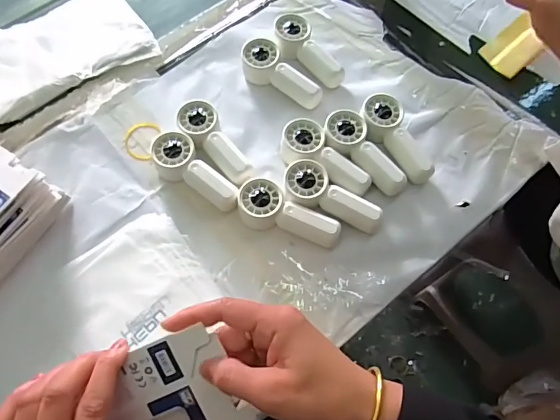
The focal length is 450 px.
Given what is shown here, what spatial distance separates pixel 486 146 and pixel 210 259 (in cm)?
34.1

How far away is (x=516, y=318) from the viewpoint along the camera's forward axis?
1.038m

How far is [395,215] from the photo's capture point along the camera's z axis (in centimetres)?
49.1

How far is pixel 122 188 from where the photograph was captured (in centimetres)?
51.0

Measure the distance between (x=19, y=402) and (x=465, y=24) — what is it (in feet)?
2.107

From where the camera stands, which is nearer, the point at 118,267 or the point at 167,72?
the point at 118,267

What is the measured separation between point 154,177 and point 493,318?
91.7 centimetres

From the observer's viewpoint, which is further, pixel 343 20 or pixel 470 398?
pixel 470 398

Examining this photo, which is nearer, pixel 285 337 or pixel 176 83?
pixel 285 337

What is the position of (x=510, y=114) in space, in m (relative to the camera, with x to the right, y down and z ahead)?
(0.277, -0.115, 0.543)

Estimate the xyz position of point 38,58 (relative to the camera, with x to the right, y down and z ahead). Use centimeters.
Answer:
(-30.2, -18.9, 56.7)

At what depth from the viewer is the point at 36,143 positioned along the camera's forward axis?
538 mm

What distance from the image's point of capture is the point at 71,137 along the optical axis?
0.539m

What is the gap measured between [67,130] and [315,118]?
29.8 cm

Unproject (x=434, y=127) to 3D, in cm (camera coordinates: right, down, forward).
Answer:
(18.4, -9.8, 53.6)

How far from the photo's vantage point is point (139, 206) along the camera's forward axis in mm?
500

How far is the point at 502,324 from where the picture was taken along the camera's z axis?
3.491ft

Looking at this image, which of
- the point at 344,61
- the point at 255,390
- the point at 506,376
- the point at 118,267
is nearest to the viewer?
the point at 255,390

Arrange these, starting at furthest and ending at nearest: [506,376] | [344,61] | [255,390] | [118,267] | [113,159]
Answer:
[506,376] > [344,61] > [113,159] > [118,267] > [255,390]

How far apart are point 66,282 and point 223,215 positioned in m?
0.174

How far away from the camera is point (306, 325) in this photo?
0.316 m

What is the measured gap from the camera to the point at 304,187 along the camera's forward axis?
0.475 m

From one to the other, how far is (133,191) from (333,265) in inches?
9.34
